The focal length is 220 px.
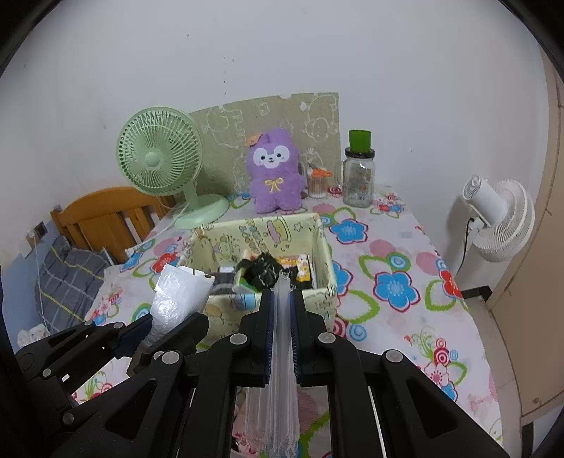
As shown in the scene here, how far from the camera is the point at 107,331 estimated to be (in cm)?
9.2

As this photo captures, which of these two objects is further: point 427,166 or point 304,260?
point 427,166

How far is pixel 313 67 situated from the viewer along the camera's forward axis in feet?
1.389

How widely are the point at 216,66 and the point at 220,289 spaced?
567 millimetres

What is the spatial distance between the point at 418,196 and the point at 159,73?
91.4 centimetres

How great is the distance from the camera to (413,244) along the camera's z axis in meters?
0.378

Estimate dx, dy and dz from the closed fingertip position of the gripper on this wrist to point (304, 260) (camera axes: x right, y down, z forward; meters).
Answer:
(0.036, -0.007, 0.211)

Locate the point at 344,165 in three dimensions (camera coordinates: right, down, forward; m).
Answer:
(0.153, -0.180, 0.477)

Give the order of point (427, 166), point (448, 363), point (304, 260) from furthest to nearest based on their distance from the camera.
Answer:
point (427, 166), point (304, 260), point (448, 363)

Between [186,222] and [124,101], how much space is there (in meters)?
0.500

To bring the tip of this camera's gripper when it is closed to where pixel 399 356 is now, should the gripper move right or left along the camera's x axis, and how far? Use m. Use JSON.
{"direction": "right", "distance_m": 0.042}

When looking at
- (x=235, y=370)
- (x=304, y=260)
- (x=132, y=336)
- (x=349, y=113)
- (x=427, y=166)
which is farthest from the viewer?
(x=427, y=166)

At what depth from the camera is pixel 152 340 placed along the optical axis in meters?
0.109

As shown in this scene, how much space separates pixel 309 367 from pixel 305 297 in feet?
0.456

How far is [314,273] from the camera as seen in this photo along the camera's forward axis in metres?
0.323

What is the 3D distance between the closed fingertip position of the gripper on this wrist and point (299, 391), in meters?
0.159

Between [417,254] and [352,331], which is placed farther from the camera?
[417,254]

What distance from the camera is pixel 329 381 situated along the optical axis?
6.6 cm

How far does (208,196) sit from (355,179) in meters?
0.426

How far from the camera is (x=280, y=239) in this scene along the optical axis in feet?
1.119

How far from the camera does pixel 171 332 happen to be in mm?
103

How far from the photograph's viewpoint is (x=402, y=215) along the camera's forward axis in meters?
0.464

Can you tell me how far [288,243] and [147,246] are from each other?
1.277ft

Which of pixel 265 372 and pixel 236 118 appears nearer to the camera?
pixel 265 372

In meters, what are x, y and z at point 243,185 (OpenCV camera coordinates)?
(-0.113, -0.172, 0.652)

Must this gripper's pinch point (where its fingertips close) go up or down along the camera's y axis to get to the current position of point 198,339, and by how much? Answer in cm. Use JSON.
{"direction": "down", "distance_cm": 2.6}

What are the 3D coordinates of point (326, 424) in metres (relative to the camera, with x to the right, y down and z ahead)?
(0.050, 0.198, 0.169)
